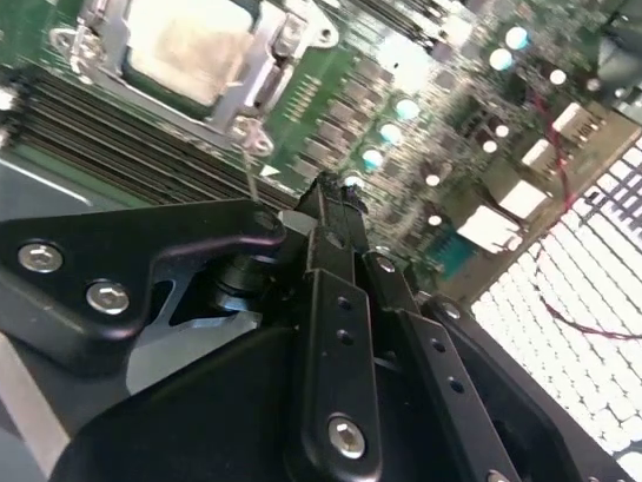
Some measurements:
What depth does the camera see the cpu cover at <232, 103> at?
A: 356mm
B: 197mm
=> B
Depth check: which is nearer the camera, point <151, 163> or point <213, 450>?
A: point <151, 163>
B: point <213, 450>
=> B
Can you estimate how far point <152, 417> is from the cpu cover at <232, 103>?
A: 481mm
B: 161mm
C: 278mm
D: 833mm
=> B
distance camera point <257, 322>
A: 224mm
B: 111mm
=> B
In this picture, how far from the camera is point <332, 52>?
A: 335mm
B: 192mm
=> B
